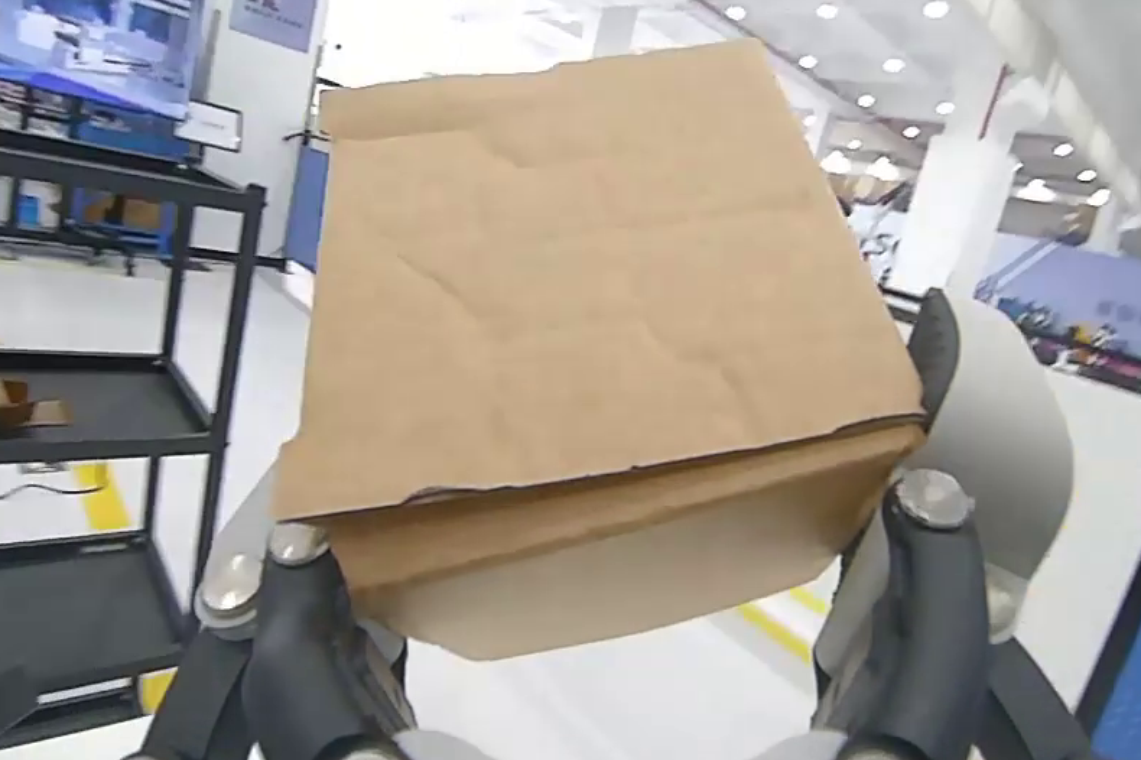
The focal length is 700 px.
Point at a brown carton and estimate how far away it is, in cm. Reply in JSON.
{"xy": [613, 379], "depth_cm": 9.3}
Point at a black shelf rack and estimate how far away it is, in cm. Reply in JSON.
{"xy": [87, 613], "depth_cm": 99.6}
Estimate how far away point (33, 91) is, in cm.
300.9
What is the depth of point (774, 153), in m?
0.117
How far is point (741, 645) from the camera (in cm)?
208.5
